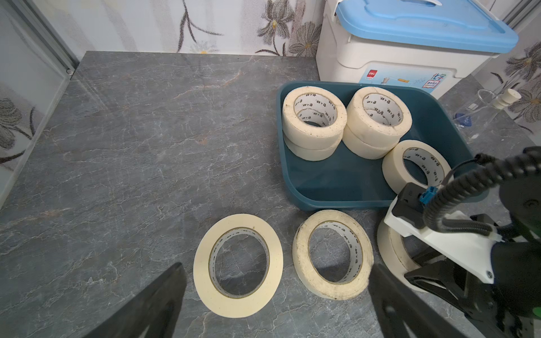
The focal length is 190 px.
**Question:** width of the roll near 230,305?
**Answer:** 0.115 metres

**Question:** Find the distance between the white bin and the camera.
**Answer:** 0.321 metres

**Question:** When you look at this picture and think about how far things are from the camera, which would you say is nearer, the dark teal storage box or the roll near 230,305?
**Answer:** the roll

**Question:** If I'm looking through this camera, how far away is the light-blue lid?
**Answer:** 0.339 metres

